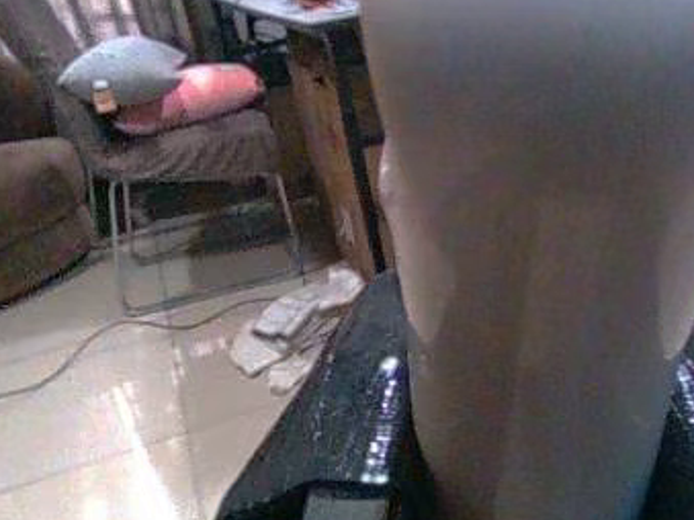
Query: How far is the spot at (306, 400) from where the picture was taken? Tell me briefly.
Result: Seen from the camera, the spot at (306, 400) lies at a depth of 3.0 in.
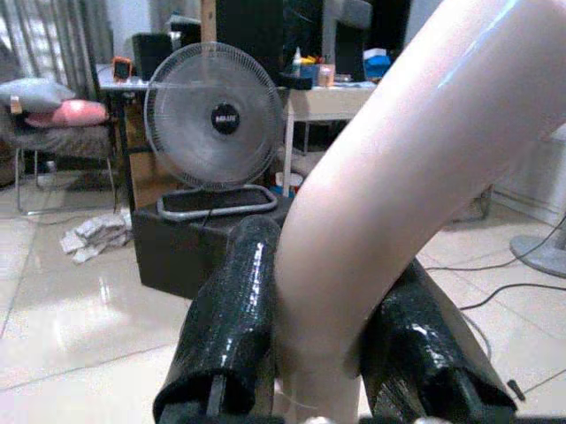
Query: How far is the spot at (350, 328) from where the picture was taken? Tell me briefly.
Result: Seen from the camera, the spot at (350, 328) lies at a depth of 2.5 in.
